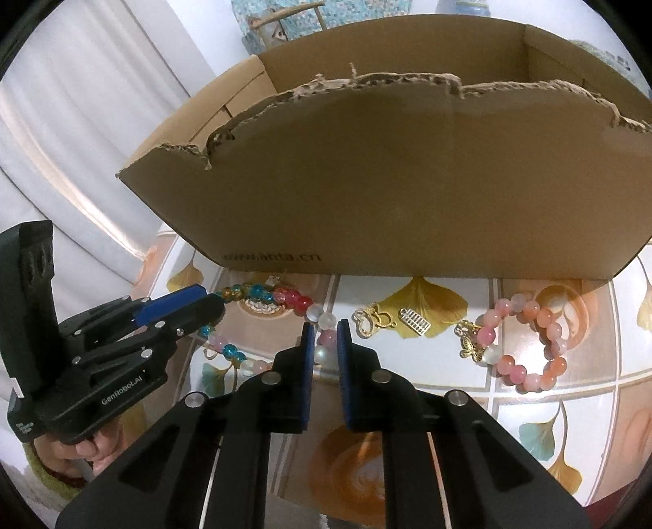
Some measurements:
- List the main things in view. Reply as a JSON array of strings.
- ["cardboard box", "multicolored bead bracelet", "pink and orange bead bracelet", "patterned tablecloth", "black gripper", "hand", "white curtain"]
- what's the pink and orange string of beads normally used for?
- worn on the wrist as jewelry
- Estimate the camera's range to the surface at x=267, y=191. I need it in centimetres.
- approx. 9.3cm
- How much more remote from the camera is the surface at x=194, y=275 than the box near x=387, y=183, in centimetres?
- approx. 12.6cm
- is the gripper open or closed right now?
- The gripper is open, with a gap between its two black jaws.
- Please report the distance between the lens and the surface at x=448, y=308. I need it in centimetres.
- approx. 12.0cm
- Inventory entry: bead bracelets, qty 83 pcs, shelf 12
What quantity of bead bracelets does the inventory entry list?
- 83 pcs
